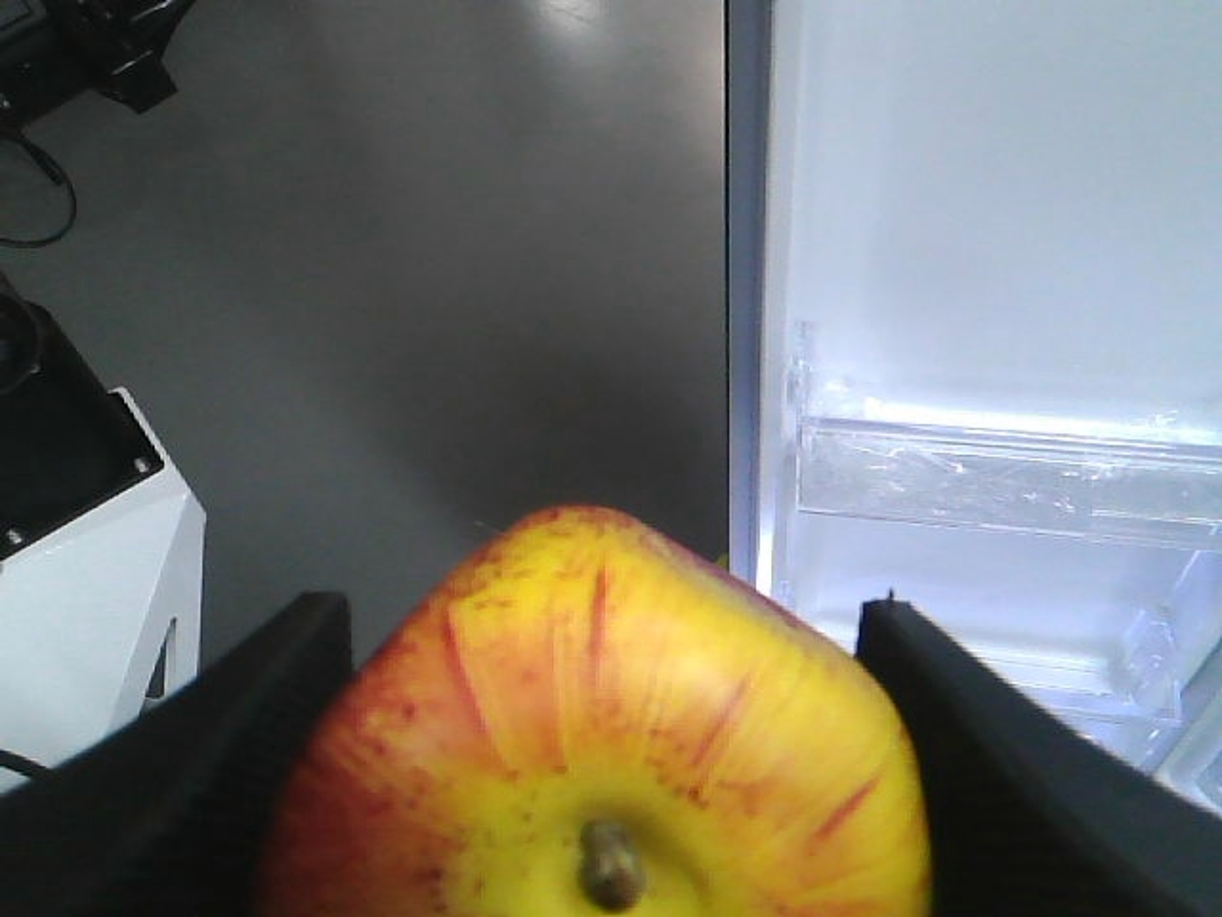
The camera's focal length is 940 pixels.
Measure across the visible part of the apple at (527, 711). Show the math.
Real size ≈ 6.4 cm
Endpoints: (327, 711), (894, 711)
Size in pixels = 894 - 327 = 567 px
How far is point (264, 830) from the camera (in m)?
0.10
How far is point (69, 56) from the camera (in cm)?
40.4
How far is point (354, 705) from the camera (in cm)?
9.6
